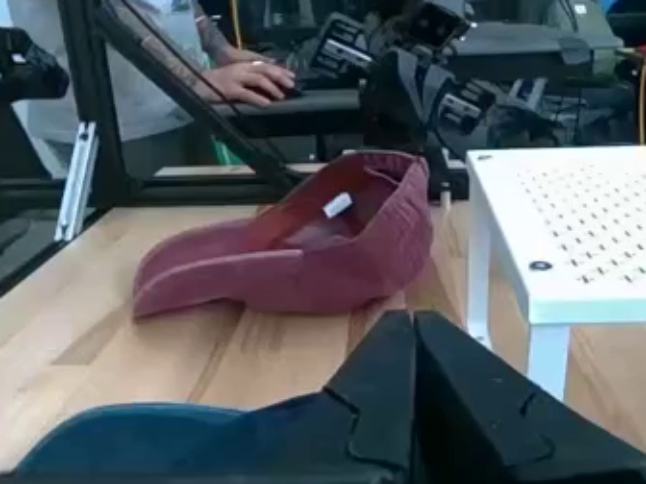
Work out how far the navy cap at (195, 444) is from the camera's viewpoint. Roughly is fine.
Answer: about 32 cm
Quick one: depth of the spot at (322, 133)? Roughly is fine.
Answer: about 111 cm
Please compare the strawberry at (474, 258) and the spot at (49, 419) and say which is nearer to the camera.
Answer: I don't see a strawberry.
